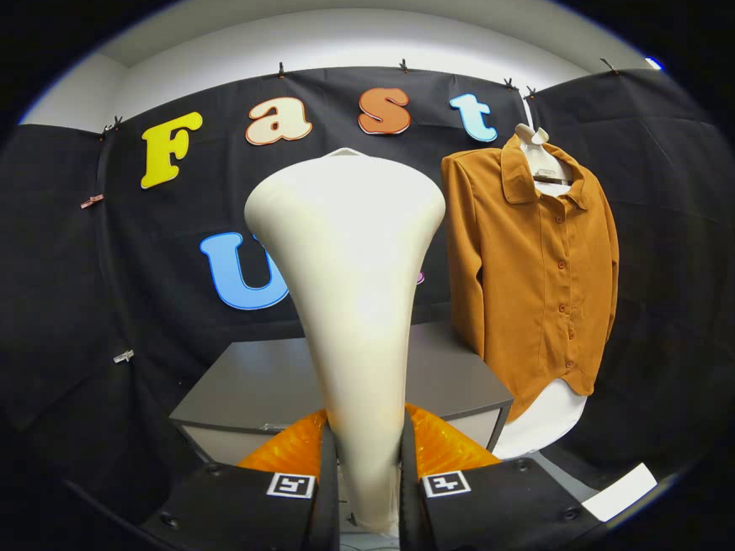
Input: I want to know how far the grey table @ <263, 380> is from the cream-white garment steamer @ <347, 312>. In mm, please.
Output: ~430 millimeters
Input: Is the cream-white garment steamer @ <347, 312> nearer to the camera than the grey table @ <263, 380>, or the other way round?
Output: the cream-white garment steamer
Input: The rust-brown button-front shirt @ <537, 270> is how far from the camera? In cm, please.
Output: ~44.1 centimeters
